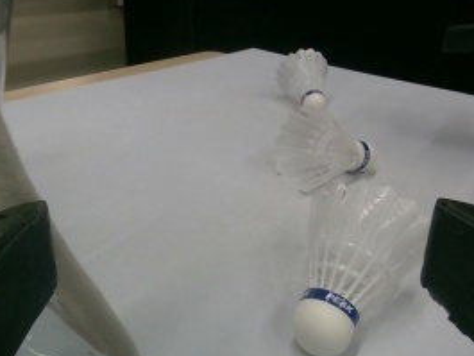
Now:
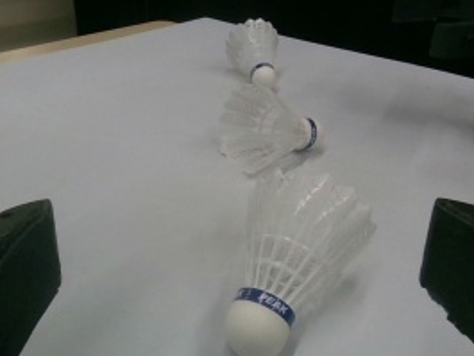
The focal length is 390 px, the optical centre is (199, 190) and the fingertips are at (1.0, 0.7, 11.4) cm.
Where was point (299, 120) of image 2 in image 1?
[353, 143]
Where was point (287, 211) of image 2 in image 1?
[350, 220]
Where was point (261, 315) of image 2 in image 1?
[328, 312]
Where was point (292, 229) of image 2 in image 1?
[356, 236]
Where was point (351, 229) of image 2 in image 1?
[412, 239]
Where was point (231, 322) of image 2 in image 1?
[299, 318]
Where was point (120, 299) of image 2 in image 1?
[190, 298]
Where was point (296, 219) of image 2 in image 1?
[359, 226]
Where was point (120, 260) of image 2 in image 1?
[188, 265]
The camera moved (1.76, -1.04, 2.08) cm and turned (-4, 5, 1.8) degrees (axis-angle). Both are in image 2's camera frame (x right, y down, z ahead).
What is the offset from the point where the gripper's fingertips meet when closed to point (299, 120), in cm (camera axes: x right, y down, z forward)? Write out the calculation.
Same point in image 1: (353, 143)
Lens distortion: small
Corrected for the turn = (353, 143) rotated by (4, -5, -1.8) degrees = (314, 113)
Disparity in x = 314 - 299 = 15 px
Pixels from centre = 314 - 199 = 115 px
Depth = (focal length * move right - pixels from centre * move ahead) / disparity = (390 * 1.76 - 115 * 2.08) / 15 = (686.4 - 239.2) / 15 = 447.2 / 15 = 29.8 cm
Right of the camera = (x - centre x) * depth / focal length = (299 - 199) * 29.8 / 390 = 7.6 cm
Down from the camera = (y - centre y) * depth / focal length = (120 - 190) * 29.8 / 390 = -5.3 cm
From the fingertips = (right, down, depth) - fingertips = (7.6, -5.3, 29.8) - (1.0, 0.7, 11.4) = (6.6, -6.0, 18.4) cm
Is that point where the fingertips would close? no
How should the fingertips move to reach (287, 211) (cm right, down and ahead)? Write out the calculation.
Same point in image 1: (350, 220)
Lens distortion: small
Corrected for the turn = (350, 220) rotated by (4, -5, -1.8) degrees = (312, 188)
Disparity in x = 312 - 287 = 25 px
Pixels from centre = 312 - 199 = 113 px
Depth = (focal length * move right - pixels from centre * move ahead) / disparity = (390 * 1.76 - 113 * 2.08) / 25 = (686.4 - 235.04) / 25 = 451.36 / 25 = 18.1 cm
Right of the camera = (x - centre x) * depth / focal length = (287 - 199) * 18.1 / 390 = 4.1 cm
Down from the camera = (y - centre y) * depth / focal length = (211 - 190) * 18.1 / 390 = 1.0 cm
From the fingertips = (right, down, depth) - fingertips = (4.1, 1.0, 18.1) - (1.0, 0.7, 11.4) = (3.1, 0.3, 6.7) cm
Is that point where the fingertips would close? no
